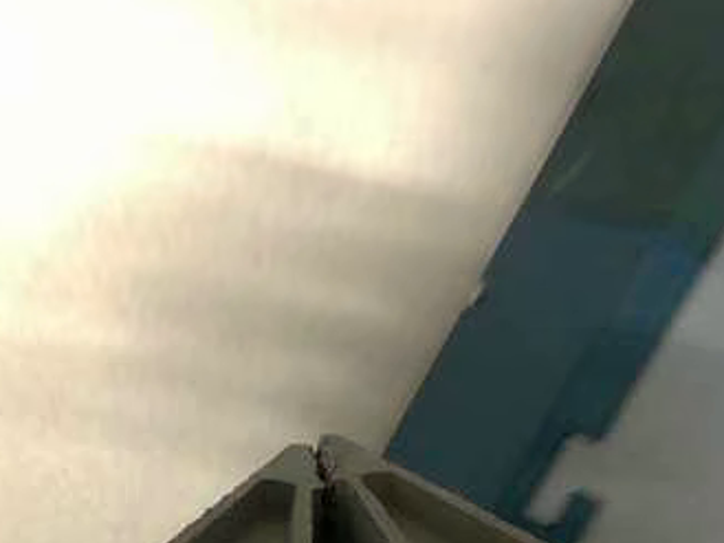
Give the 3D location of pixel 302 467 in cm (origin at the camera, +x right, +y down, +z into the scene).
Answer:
(-0.8, 2.6, 12.5)

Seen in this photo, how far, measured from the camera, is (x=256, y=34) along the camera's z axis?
242 mm

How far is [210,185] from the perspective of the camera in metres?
0.245

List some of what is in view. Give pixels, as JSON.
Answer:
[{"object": "box", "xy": [654, 179]}]

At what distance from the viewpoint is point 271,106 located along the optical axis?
0.803ft

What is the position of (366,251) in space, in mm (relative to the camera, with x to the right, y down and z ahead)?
(1, -5, 252)

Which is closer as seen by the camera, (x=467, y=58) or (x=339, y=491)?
(x=339, y=491)

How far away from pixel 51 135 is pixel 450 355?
0.388 feet

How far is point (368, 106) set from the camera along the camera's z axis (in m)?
0.248

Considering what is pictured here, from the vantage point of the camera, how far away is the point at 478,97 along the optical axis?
0.252 meters

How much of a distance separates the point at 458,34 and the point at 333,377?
0.096 metres

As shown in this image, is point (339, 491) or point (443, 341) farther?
point (443, 341)

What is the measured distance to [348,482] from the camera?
0.117 metres

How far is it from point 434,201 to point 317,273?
0.036 metres

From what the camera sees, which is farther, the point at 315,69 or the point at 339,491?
the point at 315,69

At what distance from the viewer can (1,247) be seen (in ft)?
0.783

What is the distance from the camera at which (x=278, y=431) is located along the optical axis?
25.4 cm

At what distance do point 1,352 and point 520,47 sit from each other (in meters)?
0.159
